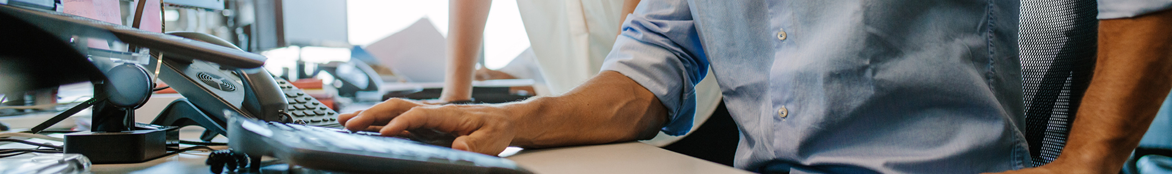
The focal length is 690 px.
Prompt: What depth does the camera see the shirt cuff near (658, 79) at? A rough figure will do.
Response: about 32 inches

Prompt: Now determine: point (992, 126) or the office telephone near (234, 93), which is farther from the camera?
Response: the office telephone near (234, 93)

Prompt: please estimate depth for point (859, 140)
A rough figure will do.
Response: about 27 inches

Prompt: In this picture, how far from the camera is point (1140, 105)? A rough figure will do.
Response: about 24 inches

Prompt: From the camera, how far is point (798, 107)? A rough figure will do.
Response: about 28 inches

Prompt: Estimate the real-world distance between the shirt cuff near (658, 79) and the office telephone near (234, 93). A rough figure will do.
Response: about 19 inches

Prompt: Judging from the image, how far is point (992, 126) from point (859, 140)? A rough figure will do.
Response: about 5 inches

